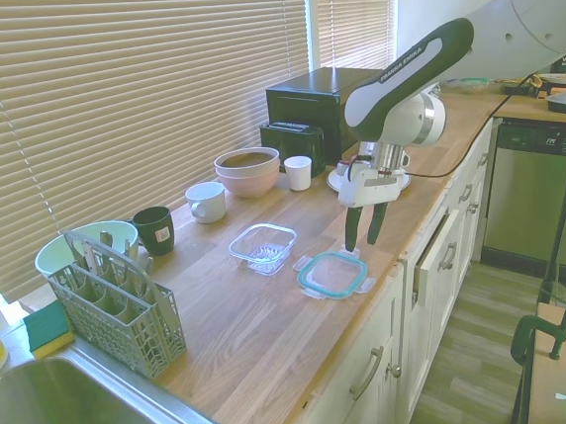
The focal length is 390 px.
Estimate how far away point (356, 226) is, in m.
0.769
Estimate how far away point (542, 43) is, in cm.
44.7
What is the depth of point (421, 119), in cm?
64.4
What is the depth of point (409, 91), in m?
0.555
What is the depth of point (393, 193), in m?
0.843
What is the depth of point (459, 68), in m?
0.505
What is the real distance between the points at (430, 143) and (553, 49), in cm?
25.6
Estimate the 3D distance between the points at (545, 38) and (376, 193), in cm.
41.0
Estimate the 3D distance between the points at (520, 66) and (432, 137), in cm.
20.4
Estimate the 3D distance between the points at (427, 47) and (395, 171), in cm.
32.2
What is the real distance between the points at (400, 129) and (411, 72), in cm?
11.5
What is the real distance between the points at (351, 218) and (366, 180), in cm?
8.4
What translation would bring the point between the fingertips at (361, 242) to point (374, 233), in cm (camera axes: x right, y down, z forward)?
3.1, -1.6, 2.6
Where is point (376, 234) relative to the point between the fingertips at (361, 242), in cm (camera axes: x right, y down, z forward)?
3.5, -1.4, 2.3
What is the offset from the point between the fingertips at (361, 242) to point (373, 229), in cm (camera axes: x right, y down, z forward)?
2.9, -2.4, 2.6
